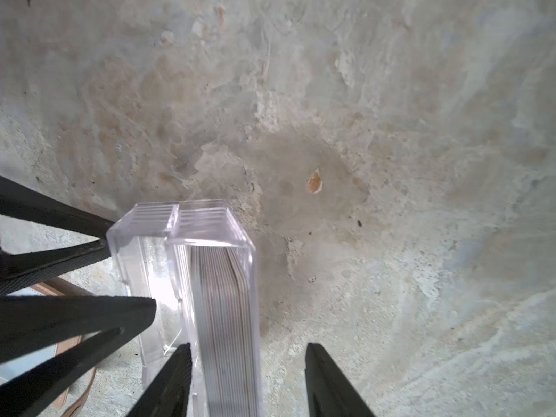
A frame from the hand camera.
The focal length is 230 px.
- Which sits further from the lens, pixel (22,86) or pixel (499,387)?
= pixel (499,387)
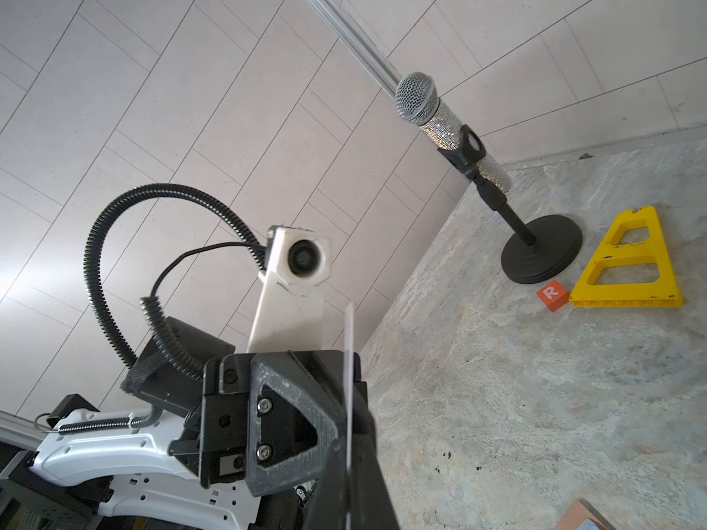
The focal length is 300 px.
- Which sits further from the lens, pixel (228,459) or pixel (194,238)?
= pixel (194,238)
